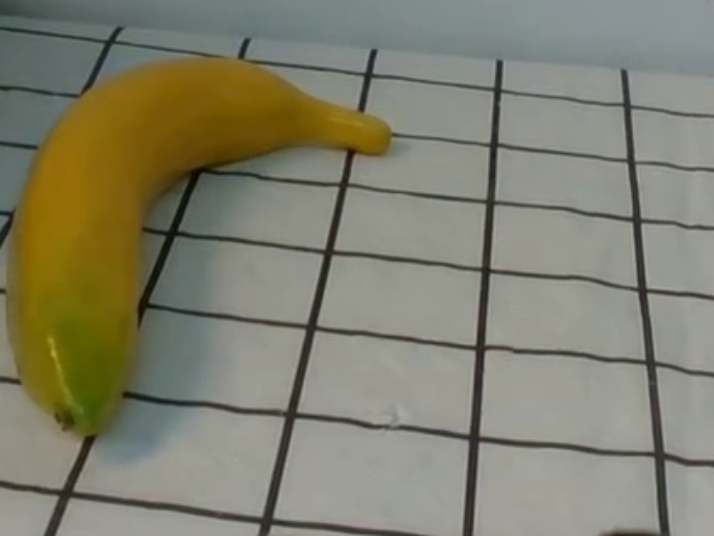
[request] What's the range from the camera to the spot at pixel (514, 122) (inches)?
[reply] ~21.8 in.
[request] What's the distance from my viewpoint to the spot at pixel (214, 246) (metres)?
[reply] ~0.470 m.
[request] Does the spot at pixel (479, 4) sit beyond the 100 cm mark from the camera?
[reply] No.
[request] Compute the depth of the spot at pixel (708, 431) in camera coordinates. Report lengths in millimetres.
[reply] ~408 mm.
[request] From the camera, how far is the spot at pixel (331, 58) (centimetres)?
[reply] ~58.7 cm.
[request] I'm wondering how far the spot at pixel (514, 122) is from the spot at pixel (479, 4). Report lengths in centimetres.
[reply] ~6.2 cm.
